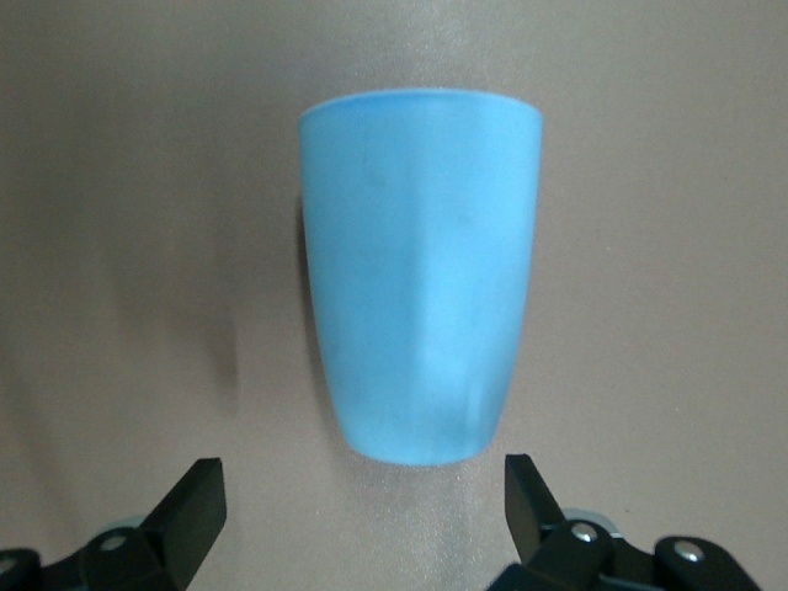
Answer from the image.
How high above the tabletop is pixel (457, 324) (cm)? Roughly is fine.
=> 6
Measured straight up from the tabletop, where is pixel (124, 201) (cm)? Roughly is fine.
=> 0
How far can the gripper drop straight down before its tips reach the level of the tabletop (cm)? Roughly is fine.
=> 3
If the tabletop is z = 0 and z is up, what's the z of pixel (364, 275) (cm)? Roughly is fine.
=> 6
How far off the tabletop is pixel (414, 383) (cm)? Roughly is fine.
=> 6
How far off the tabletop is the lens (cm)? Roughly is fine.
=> 20
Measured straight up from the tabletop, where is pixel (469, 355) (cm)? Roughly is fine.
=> 5
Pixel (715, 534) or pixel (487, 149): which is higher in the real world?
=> pixel (487, 149)
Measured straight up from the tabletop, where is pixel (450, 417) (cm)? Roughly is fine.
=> 5
